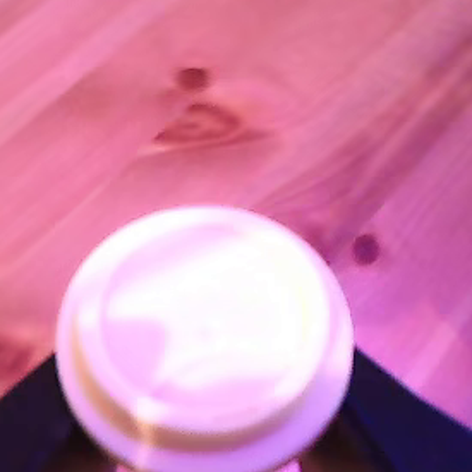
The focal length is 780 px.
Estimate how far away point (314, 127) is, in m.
0.349
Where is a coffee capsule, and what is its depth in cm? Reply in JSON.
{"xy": [205, 347], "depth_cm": 8.4}
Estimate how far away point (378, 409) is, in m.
0.093
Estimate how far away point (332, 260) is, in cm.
31.5
